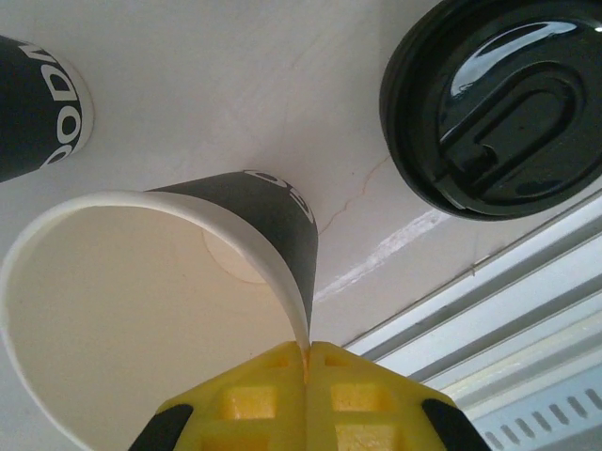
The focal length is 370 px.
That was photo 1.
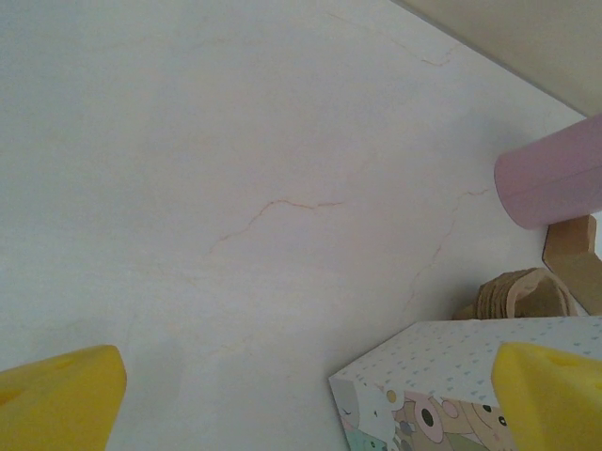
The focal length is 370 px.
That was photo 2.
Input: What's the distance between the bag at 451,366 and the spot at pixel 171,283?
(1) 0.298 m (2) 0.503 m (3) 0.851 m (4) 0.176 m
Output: 4
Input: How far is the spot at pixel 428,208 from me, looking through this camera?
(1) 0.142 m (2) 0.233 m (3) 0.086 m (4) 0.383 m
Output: 4
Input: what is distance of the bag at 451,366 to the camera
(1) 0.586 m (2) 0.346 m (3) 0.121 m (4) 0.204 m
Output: 4
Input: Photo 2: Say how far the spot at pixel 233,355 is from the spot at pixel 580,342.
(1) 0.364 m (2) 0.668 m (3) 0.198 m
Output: 3
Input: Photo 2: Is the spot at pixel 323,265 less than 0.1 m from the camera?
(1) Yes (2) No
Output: 2
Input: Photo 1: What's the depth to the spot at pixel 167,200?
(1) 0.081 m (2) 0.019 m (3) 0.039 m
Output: 1
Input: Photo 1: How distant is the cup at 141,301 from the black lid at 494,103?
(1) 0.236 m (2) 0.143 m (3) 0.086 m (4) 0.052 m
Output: 2
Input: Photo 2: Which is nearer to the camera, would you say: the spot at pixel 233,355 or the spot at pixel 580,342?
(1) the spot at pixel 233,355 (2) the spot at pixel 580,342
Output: 2
